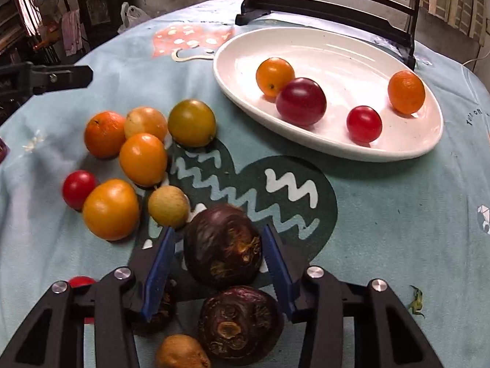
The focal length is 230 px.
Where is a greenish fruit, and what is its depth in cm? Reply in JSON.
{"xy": [192, 123], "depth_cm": 16.5}
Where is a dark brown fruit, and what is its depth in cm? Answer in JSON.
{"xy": [223, 247], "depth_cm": 10.3}
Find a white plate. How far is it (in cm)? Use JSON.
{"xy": [343, 55], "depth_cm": 25.3}
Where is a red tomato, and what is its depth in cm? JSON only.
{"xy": [364, 123], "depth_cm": 14.1}
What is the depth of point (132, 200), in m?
0.134
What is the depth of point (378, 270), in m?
0.104
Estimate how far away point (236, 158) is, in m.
0.170
